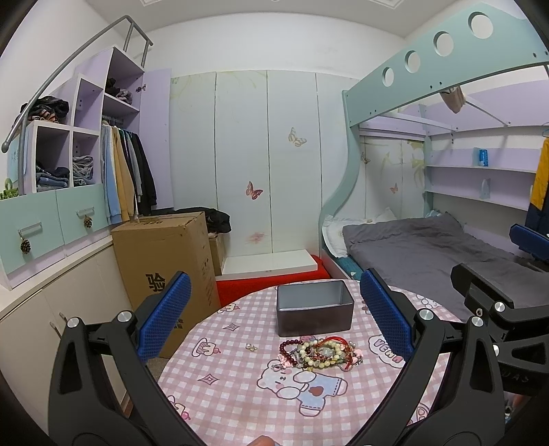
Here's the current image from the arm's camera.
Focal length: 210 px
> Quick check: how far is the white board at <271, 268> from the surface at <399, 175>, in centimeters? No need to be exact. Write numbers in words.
One hundred thirty-four centimetres.
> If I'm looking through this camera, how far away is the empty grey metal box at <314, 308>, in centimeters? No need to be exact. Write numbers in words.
Thirty-four centimetres.
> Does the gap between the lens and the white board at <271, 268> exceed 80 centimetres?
Yes.
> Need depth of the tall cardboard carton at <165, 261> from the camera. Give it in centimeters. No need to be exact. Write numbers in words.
Eighty-four centimetres.
